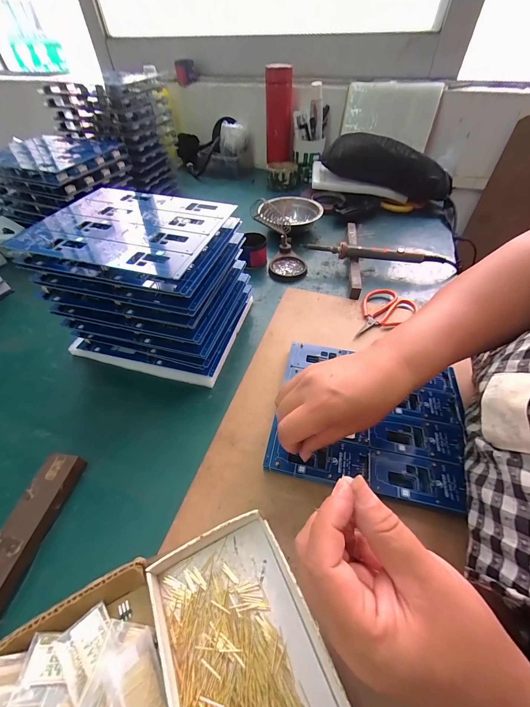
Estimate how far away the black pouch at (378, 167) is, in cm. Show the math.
Edge pixels: (327, 148), (452, 190)
Real size ≈ 28.3 cm
Apparent size = √((452 - 327)² + (190 - 148)²) = 132 px
Focal length ≈ 280 px
Depth = focal length × real size / apparent size = 280 × 28.3 / 132 = 60.0 cm
